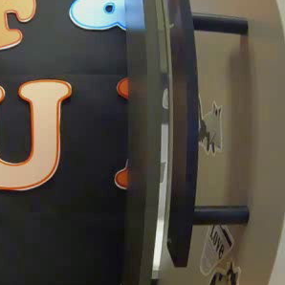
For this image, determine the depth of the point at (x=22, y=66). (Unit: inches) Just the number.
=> 30.2
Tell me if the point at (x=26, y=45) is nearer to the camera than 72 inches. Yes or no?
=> Yes.
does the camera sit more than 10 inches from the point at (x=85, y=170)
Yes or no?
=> Yes.
